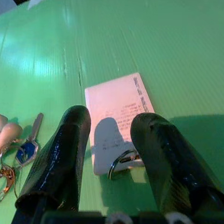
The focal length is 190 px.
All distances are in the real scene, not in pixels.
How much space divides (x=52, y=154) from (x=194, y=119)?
9.8 centimetres

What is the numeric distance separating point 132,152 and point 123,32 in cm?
13.2

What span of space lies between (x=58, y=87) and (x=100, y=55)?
0.173ft

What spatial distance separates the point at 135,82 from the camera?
0.152 m

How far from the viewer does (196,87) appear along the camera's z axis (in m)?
0.138

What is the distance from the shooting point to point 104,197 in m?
0.116

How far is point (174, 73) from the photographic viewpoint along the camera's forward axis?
0.490ft

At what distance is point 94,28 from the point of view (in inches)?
8.45

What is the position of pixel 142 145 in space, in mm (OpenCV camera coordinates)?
(16, 18, 104)

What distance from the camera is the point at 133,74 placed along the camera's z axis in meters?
0.157

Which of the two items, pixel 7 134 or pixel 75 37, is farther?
pixel 75 37

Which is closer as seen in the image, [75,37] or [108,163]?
[108,163]

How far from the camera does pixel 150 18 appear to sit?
0.193m

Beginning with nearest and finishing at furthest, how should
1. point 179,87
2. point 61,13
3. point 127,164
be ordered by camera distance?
point 127,164 → point 179,87 → point 61,13

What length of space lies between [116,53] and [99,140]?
0.092m

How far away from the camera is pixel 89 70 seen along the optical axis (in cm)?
18.1

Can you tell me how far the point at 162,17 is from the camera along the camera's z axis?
0.619 ft

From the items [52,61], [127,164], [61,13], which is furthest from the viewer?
[61,13]

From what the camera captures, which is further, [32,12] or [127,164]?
[32,12]

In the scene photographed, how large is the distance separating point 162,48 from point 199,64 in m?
0.036

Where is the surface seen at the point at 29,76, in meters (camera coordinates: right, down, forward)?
(-0.095, -0.041, 0.207)

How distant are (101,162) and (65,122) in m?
0.052

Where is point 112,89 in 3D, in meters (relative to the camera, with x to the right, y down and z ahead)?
(0.000, -0.019, 0.155)
